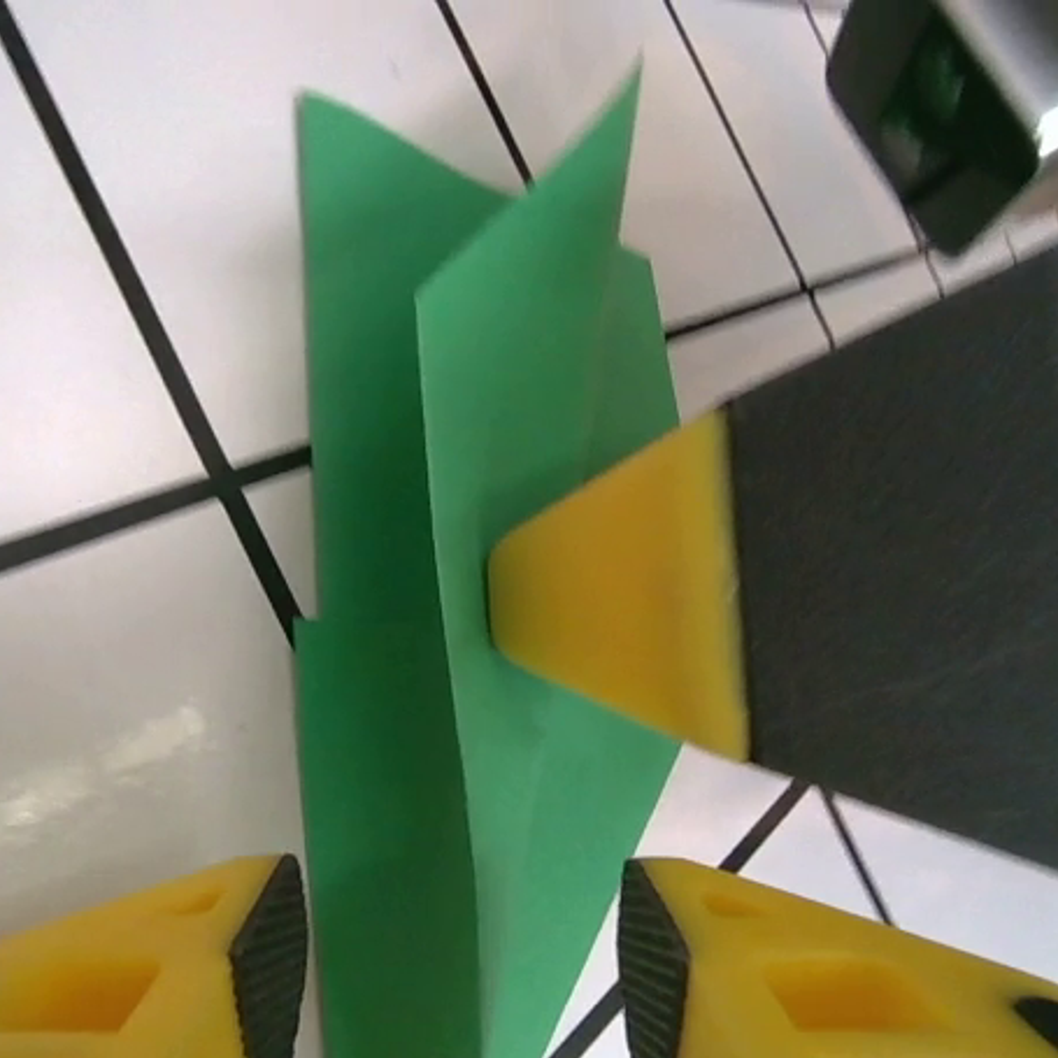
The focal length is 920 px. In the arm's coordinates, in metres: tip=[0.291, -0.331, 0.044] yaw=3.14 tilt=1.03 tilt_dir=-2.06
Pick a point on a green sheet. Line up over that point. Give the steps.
Green sheet: pixel (533, 826)
Going straight down, the gripper lands at: (292, 908)
Gap right in the image ≈ 0.040 m
Gap up in the image ≈ 0.013 m
Image right, in the arm's axes = (cos(yaw), sin(yaw)) = (cos(3.14), sin(3.14)) = (-1.000, 0.002)
Image up, in the arm's axes = (-sin(yaw), cos(yaw)) = (-0.002, -1.000)
Move = gap right × image right + gap up × image up = 0.040 × (-1.000, 0.002) + 0.013 × (-0.002, -1.000) = (-0.040, -0.013) m
New position = tip + move = (0.291, -0.331) + (-0.040, -0.013) = (0.251, -0.344) m
Distance to move = √((-0.040)² + (-0.013)²) = 0.042 m
Lined up already (within 0.02 m)? 0.042 ≥ 0.02, so no
